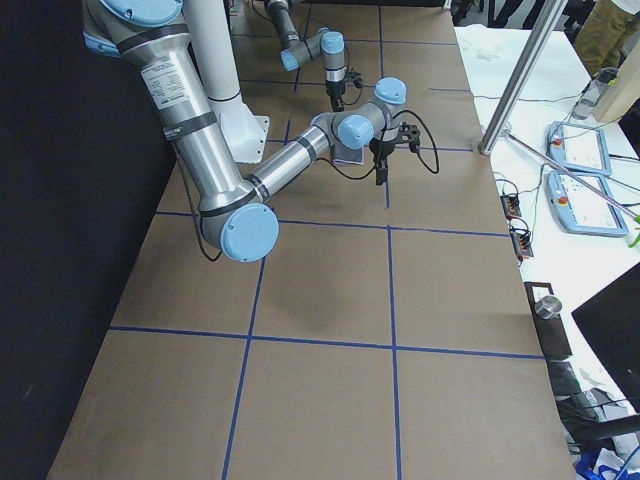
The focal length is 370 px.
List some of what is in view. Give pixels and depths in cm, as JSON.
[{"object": "clear water bottle", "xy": [585, 109], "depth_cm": 162.2}, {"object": "black monitor", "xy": [610, 319], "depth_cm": 88.1}, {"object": "black flat box", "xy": [551, 334], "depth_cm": 106.5}, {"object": "silver metal cylinder", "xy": [548, 307], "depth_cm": 108.5}, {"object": "aluminium frame post", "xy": [526, 65], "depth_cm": 113.0}]
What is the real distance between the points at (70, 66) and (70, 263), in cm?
49.8
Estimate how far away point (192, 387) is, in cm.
94.9
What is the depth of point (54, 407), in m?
0.99
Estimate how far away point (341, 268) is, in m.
1.15
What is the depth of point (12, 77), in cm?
73.1
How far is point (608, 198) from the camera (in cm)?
141.0
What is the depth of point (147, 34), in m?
0.55
